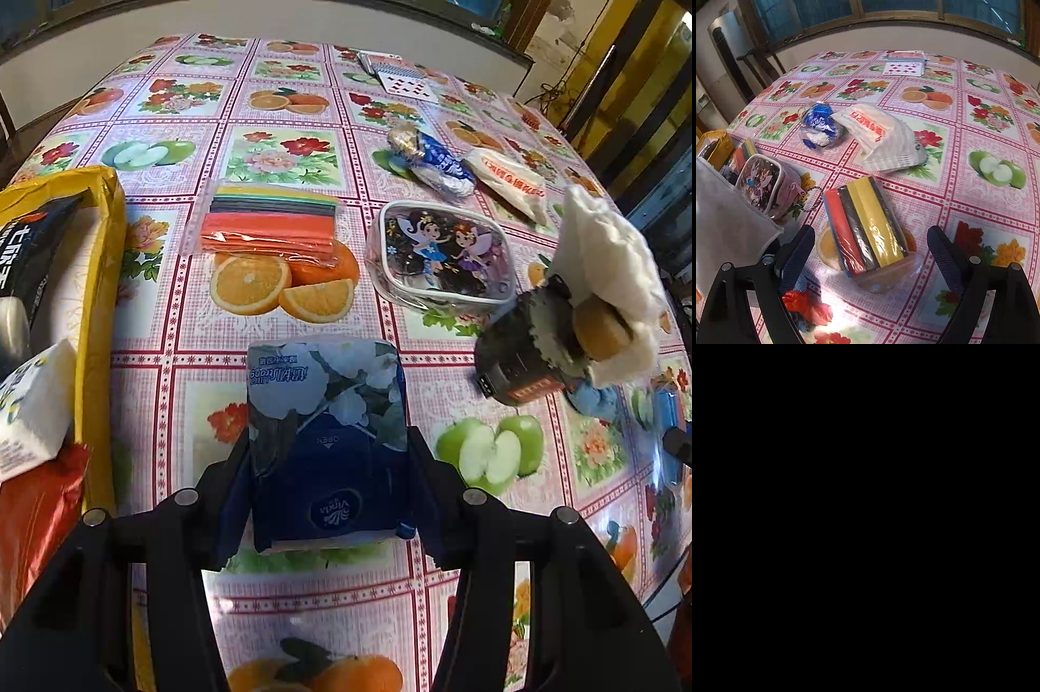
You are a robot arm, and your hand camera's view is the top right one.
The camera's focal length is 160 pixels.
depth at the surface at (x=905, y=227): 5.5 inches
closest to lens, the crumpled blue pack seen at (x=820, y=124) or the surface at (x=962, y=187): the surface at (x=962, y=187)
depth at the surface at (x=809, y=302): 4.3 inches
the surface at (x=871, y=192) camera distance: 5.6 inches
the surface at (x=788, y=153) range from camera: 8.8 inches
